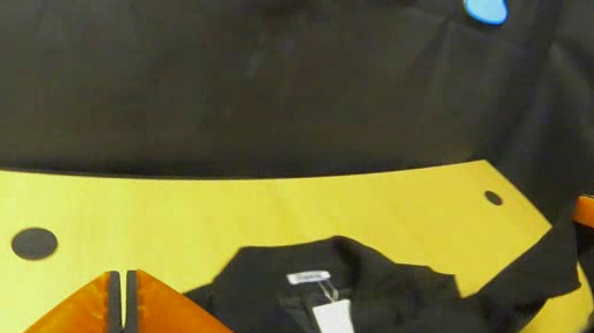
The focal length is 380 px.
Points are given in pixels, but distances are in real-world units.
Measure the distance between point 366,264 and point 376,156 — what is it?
1.077 feet

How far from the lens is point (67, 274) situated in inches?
11.24

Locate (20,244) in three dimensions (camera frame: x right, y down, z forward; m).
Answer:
(-0.260, 0.105, 0.285)

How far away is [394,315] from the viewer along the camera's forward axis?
354 mm

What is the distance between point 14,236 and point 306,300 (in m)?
0.307

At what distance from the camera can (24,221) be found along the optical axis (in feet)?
1.020

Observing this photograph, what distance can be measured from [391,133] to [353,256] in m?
0.330

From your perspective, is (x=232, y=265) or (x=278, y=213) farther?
(x=278, y=213)

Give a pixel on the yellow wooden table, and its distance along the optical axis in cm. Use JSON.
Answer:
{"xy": [81, 223], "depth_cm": 34.5}

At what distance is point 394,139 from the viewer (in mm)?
690

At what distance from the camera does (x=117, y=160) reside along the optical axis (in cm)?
45.9

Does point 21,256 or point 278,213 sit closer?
point 21,256

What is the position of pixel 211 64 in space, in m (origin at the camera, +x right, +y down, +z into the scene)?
(-0.106, -0.148, 0.443)

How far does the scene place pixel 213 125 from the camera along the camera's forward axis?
1.637 feet

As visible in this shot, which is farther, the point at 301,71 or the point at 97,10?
the point at 301,71

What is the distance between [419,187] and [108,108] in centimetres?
55.5

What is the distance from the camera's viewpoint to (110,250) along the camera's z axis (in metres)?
0.333

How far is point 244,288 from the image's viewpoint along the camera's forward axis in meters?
0.347
